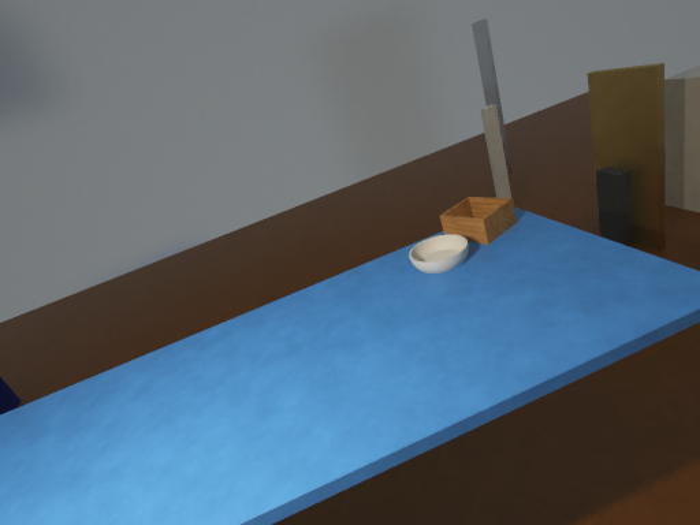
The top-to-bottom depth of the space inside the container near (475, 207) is 6.3 centimetres.
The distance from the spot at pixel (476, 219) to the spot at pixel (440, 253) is 12.5 centimetres.
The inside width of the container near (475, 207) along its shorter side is 11.4 centimetres.
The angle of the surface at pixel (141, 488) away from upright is 90°.
